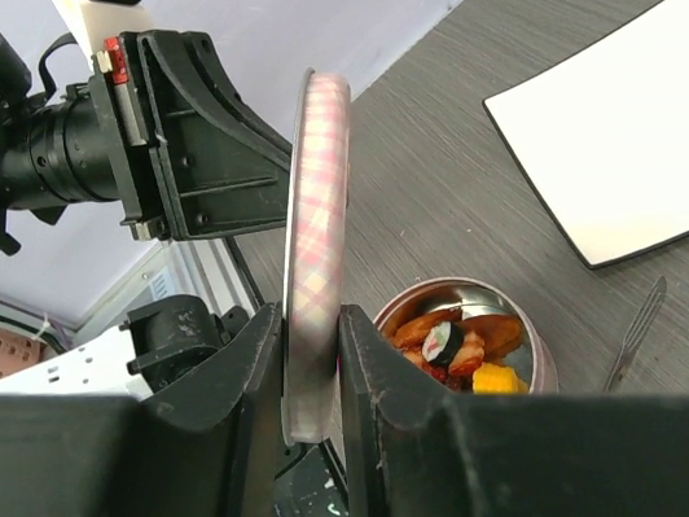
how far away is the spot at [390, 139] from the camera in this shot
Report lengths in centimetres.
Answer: About 58.8 centimetres.
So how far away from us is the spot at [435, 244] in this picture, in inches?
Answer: About 19.4 inches.
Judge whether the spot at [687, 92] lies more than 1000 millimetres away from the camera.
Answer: No.
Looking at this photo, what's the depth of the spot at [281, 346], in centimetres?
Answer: About 10.6 centimetres.
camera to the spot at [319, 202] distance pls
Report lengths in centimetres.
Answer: About 13.0 centimetres.
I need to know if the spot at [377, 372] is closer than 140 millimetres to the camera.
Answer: Yes.
